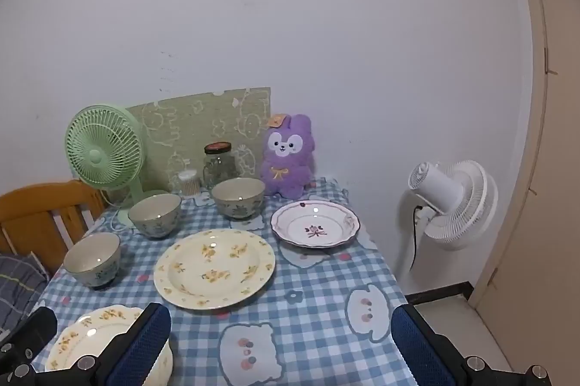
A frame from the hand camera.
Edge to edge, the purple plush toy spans 122 mm.
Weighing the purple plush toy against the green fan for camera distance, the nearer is the green fan.
